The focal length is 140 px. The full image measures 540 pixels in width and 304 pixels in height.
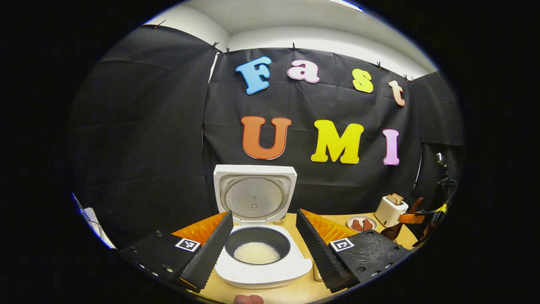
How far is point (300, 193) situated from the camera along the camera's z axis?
785 millimetres

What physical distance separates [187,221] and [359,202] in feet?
3.95

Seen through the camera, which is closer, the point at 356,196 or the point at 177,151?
the point at 177,151

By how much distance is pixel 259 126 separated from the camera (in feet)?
2.66

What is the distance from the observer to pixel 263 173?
0.32 m

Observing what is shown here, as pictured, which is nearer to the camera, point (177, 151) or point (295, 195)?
point (177, 151)

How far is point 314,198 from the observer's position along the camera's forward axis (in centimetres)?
77.7

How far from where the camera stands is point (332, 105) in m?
0.73

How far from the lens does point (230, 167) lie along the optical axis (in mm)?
323

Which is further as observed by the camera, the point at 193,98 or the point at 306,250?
the point at 193,98

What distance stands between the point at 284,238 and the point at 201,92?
987 millimetres

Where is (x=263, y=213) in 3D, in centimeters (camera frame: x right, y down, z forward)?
(-1.9, 22.1, 39.4)

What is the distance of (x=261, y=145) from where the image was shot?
0.82 m

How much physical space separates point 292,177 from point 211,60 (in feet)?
3.48

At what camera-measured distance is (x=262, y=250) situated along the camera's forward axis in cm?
35.7

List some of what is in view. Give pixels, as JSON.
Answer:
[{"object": "rice cooker", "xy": [261, 257]}]

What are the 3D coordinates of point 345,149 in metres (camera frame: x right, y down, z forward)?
(0.474, -0.029, 0.741)

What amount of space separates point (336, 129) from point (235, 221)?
76.0 centimetres
